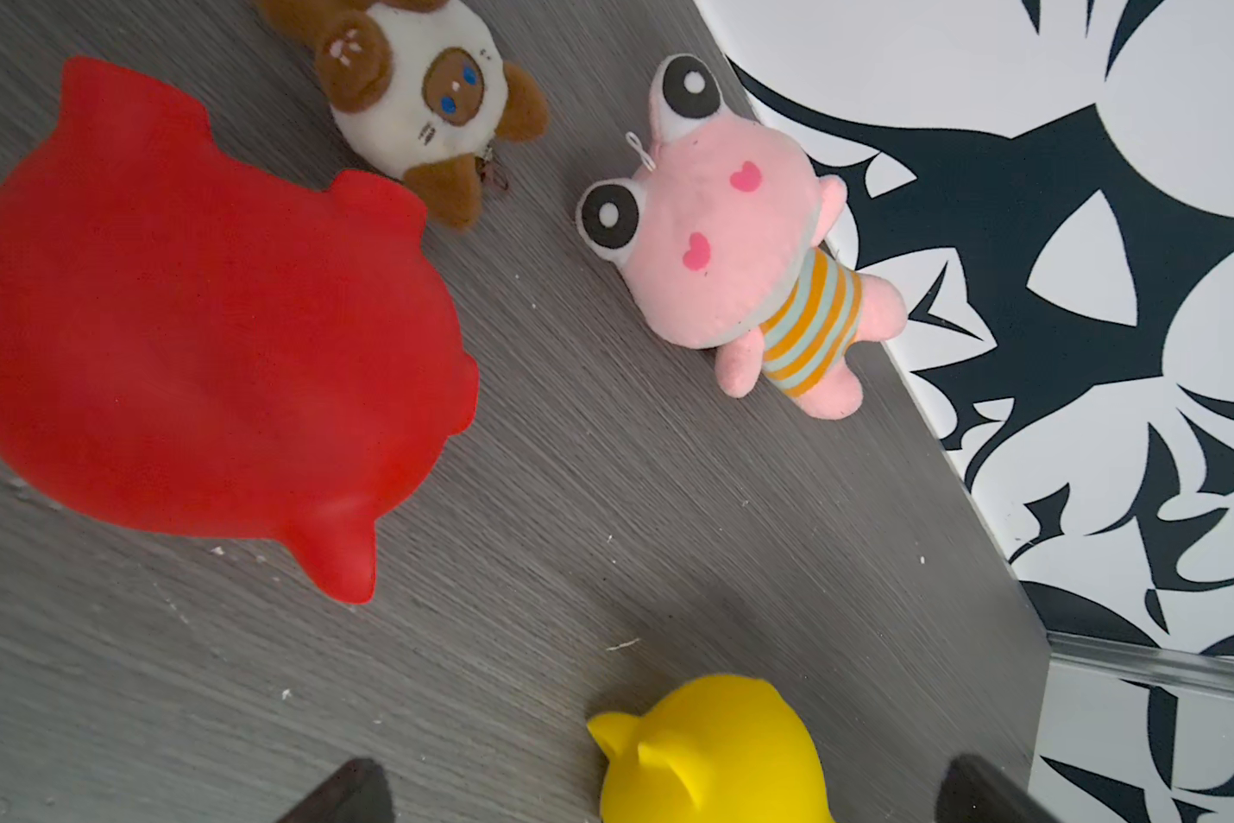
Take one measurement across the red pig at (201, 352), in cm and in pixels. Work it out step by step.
Real size ≈ 8.7 cm
Endpoints: (126, 527), (277, 179)
Apparent size = sqrt((277 - 126)^2 + (527 - 179)^2) = 379 px
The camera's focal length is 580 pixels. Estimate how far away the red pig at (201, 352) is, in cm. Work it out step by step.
Distance = focal length * real size / apparent size = 580 * 8.7 / 379 = 13.3 cm
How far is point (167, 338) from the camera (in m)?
0.13
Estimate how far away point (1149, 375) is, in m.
0.48
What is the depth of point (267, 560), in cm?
21.5
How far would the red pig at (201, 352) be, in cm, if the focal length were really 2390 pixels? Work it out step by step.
Distance = focal length * real size / apparent size = 2390 * 8.7 / 379 = 54.9 cm
